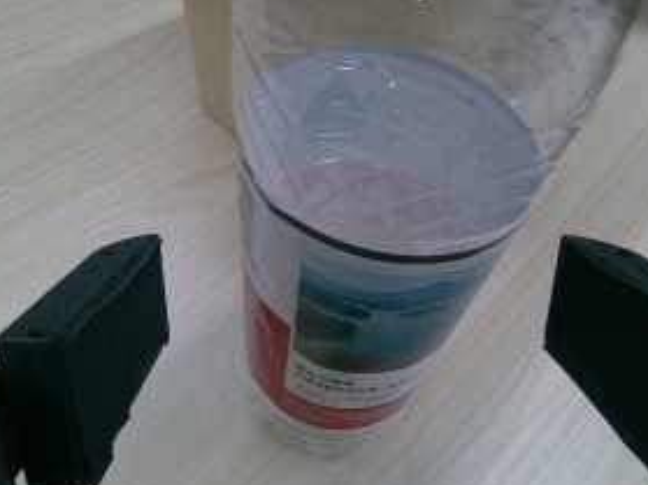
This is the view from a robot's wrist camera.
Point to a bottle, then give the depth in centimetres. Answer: (379,249), 8.7 cm
